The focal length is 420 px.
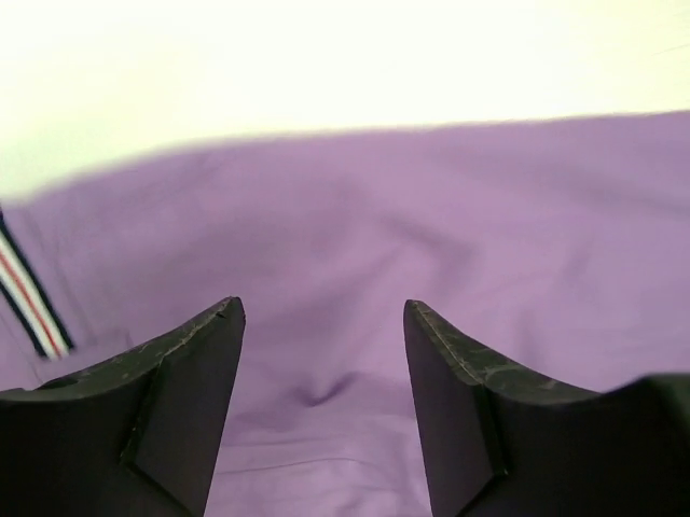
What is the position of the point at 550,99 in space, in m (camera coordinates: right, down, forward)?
(0.118, -0.090, 0.231)

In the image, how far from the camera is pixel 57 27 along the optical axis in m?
0.215

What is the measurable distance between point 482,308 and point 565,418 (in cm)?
20.3

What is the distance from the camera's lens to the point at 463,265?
0.777 feet

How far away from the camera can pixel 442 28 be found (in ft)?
0.735

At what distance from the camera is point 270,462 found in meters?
0.238

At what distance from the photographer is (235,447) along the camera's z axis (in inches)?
9.33

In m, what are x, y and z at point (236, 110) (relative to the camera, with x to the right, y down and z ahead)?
(-0.053, -0.081, 0.223)

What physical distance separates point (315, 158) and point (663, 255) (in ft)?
0.681

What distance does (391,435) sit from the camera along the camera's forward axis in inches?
9.34

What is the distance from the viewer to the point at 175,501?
0.091 metres

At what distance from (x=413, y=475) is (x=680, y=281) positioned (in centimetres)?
19.2

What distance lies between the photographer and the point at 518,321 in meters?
0.240

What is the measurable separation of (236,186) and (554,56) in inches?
7.37

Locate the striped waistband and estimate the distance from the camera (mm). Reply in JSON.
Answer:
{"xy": [27, 291], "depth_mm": 227}
